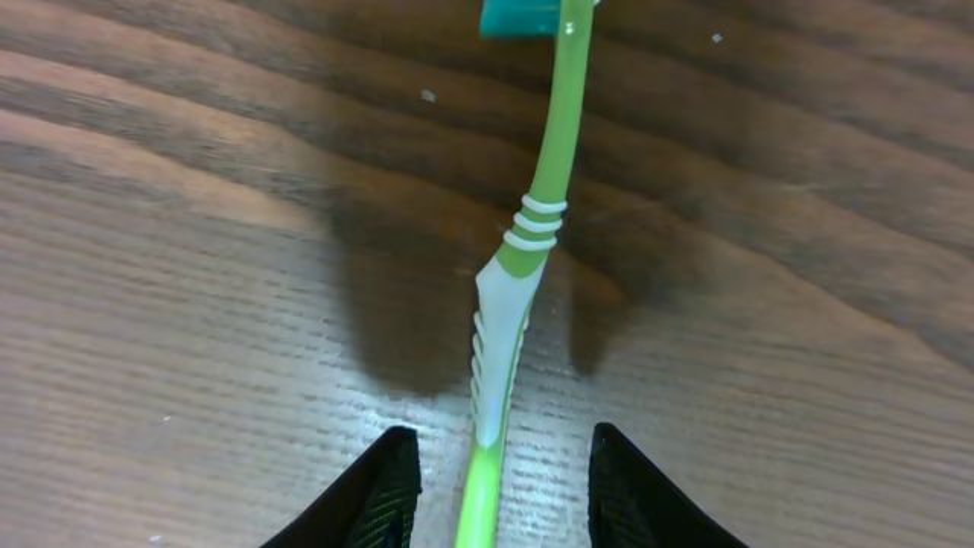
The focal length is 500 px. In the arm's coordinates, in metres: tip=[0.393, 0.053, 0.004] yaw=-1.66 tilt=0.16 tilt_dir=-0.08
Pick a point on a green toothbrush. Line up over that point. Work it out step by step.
Green toothbrush: pixel (524, 261)
Going straight down, the gripper lands at: (486, 422)
Offset right in the picture ≈ 0.006 m
Offset up in the picture ≈ 0.036 m
Picture right, in the arm's axes = (cos(yaw), sin(yaw)) = (cos(-1.66), sin(-1.66)) = (-0.089, -0.996)
Picture up, in the arm's axes = (-sin(yaw), cos(yaw)) = (0.996, -0.089)
Move = offset right * picture right + offset up * picture up = 0.006 * (-0.089, -0.996) + 0.036 * (0.996, -0.089) = (0.035, -0.009) m
Goal = tip + move = (0.393, 0.053) + (0.035, -0.009) = (0.428, 0.044) m
Length of the move = sqrt(0.035^2 + (-0.009)^2) = 0.036 m
Lined up already (within 0.02 m)? 0.036 >= 0.02, so no
